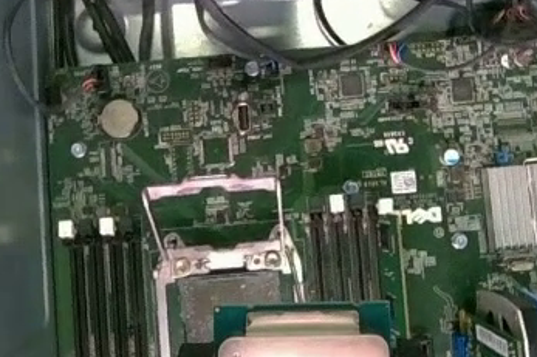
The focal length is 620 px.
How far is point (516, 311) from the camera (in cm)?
25.4
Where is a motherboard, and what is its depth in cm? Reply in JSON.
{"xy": [446, 189], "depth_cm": 32.0}
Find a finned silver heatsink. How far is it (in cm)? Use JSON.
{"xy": [531, 204], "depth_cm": 31.3}
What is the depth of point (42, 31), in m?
0.331
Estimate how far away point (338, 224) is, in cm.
31.3
